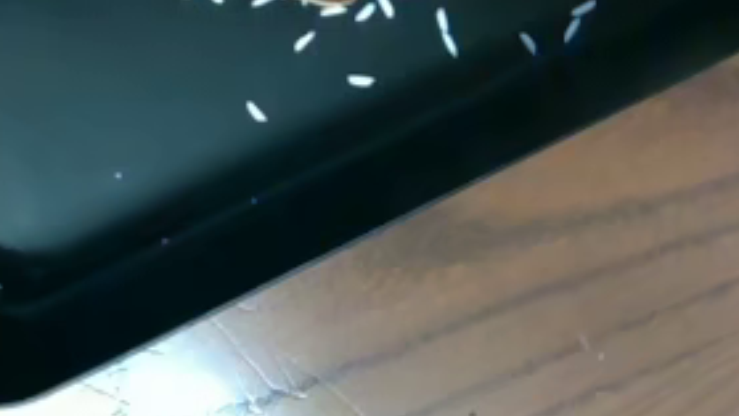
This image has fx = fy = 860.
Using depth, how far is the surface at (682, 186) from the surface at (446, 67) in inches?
Approximately 3.1 inches
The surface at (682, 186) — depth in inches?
Approximately 10.2 inches
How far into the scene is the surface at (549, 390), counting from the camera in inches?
Approximately 10.2 inches
